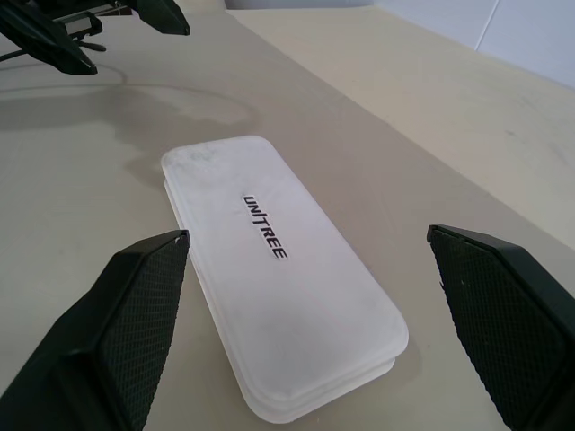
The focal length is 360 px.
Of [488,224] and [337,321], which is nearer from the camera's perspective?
[337,321]

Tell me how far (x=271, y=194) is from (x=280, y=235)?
4.0 cm

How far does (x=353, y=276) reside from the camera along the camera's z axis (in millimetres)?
201

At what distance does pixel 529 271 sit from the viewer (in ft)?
0.224

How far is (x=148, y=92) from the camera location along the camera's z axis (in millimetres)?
380

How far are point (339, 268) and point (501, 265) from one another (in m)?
0.136

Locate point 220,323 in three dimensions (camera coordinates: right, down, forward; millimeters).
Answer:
(-31, 54, 176)

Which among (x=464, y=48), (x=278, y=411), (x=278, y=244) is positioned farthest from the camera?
(x=464, y=48)

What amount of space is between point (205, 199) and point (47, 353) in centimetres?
18.9

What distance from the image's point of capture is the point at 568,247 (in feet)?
0.874

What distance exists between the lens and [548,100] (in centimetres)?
50.3

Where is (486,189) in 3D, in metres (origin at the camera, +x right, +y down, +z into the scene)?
(0.184, -0.023, 0.315)

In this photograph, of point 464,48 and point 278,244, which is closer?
point 278,244

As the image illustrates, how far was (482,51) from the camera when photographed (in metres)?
0.624

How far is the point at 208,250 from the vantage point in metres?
0.210

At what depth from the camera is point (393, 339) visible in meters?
0.174

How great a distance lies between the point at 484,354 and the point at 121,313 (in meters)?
0.074

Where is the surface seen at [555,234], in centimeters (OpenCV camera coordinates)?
(21.8, 1.6, 27.7)

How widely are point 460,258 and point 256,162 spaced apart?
207 millimetres

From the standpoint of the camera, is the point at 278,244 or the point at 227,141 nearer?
the point at 278,244

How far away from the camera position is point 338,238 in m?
0.223

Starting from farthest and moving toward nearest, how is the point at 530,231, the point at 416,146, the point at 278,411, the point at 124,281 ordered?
1. the point at 416,146
2. the point at 530,231
3. the point at 278,411
4. the point at 124,281
